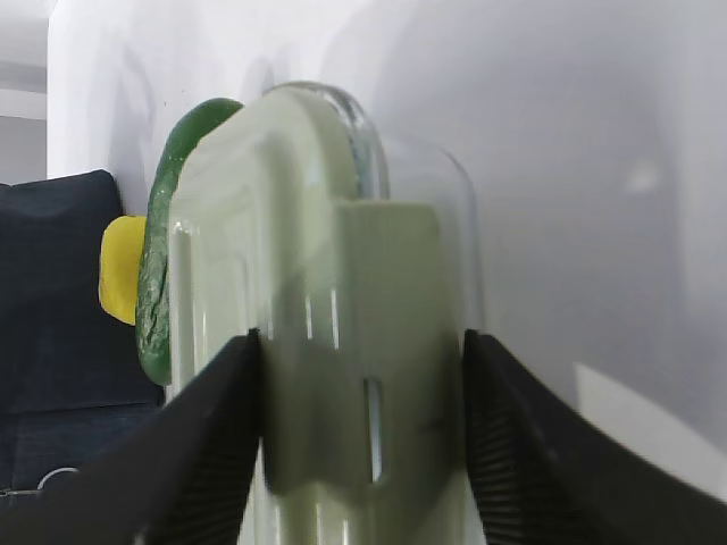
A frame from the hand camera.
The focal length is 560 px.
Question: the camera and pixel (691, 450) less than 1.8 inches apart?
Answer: Nope

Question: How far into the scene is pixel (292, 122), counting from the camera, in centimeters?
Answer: About 11.0 centimeters

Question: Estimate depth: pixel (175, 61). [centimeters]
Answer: About 35.4 centimeters

